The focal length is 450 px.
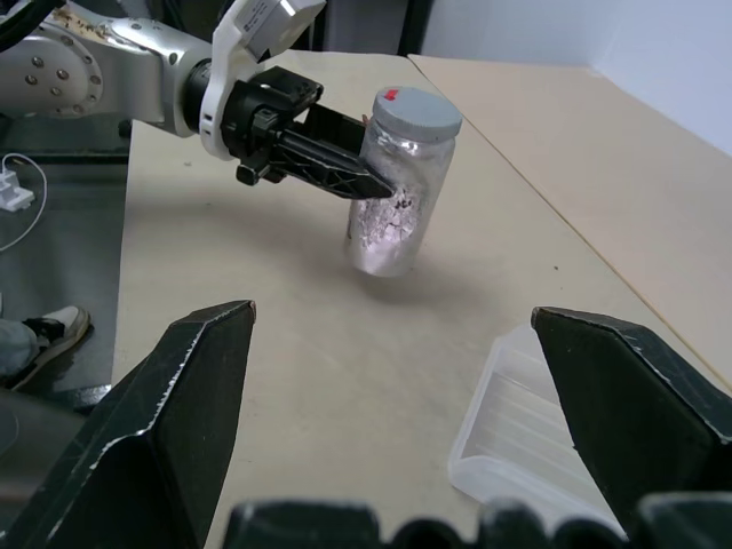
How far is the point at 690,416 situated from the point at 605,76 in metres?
0.97

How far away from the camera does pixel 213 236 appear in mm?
327

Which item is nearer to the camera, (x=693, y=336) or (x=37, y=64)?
(x=37, y=64)

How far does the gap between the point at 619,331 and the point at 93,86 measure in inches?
11.74

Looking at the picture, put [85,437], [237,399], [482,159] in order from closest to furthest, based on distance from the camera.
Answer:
[85,437] < [237,399] < [482,159]

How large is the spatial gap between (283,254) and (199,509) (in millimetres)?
264

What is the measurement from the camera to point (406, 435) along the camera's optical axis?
9.41 inches

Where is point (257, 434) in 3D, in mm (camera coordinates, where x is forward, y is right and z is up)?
(227, -51, -80)

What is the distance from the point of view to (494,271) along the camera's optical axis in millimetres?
354

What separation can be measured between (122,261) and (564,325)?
0.28 m

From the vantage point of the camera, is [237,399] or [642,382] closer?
[642,382]

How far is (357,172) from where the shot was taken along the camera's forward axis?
9.69 inches

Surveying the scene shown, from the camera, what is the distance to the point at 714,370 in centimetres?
31.9

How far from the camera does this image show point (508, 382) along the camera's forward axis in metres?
0.28

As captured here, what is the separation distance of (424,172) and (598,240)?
26.0cm

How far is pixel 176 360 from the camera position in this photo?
68mm

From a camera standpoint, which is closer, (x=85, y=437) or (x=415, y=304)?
(x=85, y=437)

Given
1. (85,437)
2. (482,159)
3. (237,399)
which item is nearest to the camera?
(85,437)

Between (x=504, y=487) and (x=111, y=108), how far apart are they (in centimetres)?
31.1

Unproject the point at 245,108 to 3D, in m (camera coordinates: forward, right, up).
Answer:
(0.254, -0.065, 0.094)

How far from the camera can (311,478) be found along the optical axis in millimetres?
215

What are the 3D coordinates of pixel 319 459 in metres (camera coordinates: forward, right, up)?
(0.222, -0.020, -0.091)

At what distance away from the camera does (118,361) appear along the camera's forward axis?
0.796 feet
